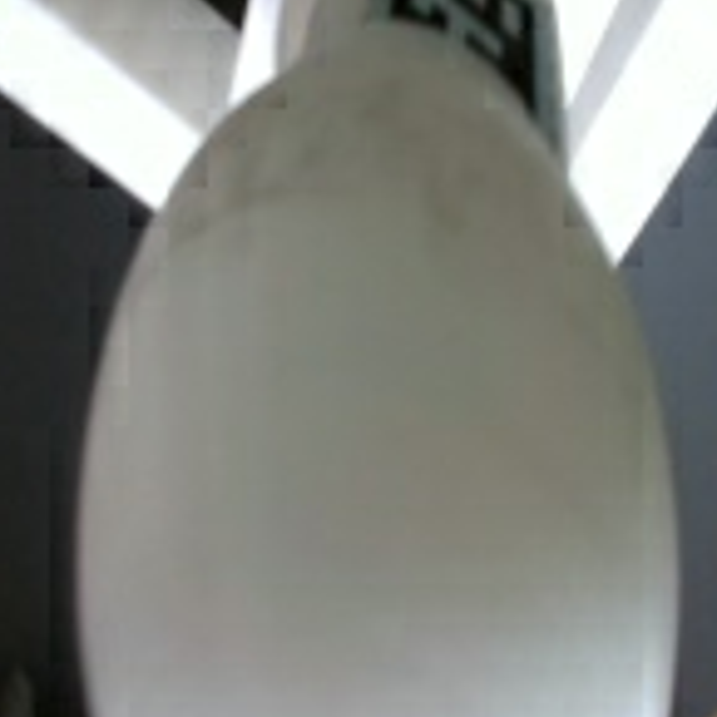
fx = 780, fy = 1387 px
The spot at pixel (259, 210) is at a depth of 6.6 cm.
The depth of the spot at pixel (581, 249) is 7.0 cm.
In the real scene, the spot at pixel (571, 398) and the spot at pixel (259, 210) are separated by 2.7 cm, point to point.
